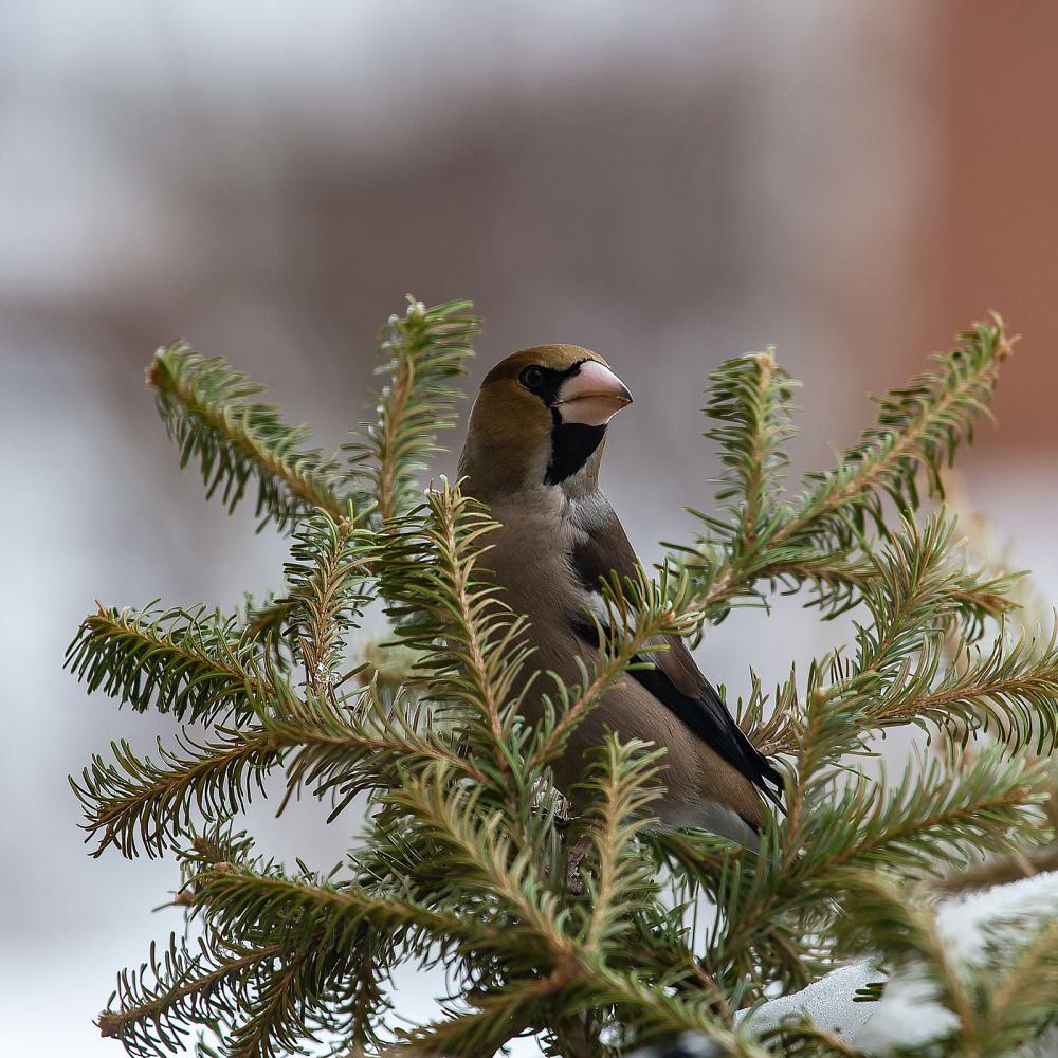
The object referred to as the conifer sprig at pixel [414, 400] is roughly 5.8 cm long.
